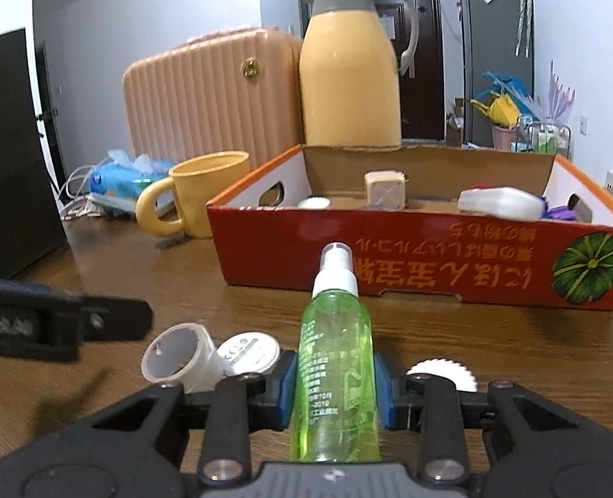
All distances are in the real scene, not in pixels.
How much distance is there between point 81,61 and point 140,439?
4.280 m

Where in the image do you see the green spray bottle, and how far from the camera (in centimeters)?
[335, 376], 11.8 centimeters

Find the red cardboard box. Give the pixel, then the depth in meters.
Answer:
(416, 267), 0.251 meters

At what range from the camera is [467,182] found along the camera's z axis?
421 mm

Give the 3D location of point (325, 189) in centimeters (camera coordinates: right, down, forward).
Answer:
(2.4, -7.7, 48.5)

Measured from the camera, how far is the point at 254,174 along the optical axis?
353 millimetres

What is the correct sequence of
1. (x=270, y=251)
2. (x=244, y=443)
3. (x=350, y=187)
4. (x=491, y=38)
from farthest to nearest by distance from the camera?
(x=491, y=38)
(x=350, y=187)
(x=270, y=251)
(x=244, y=443)

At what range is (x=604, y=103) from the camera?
1101mm

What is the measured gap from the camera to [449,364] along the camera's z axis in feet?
0.596

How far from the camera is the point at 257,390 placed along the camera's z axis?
9.8 cm

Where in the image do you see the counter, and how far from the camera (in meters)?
(588, 386), 0.163 meters

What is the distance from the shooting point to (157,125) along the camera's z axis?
1.828 feet

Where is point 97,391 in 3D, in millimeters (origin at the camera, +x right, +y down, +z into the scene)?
(-141, 91, 209)

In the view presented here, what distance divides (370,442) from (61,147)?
15.656ft

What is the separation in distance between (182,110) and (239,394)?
54.0cm

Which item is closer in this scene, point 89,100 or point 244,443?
point 244,443

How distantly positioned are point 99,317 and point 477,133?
303.4 cm

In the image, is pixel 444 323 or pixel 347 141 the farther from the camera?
pixel 347 141

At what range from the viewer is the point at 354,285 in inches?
6.42

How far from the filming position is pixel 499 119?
2243mm
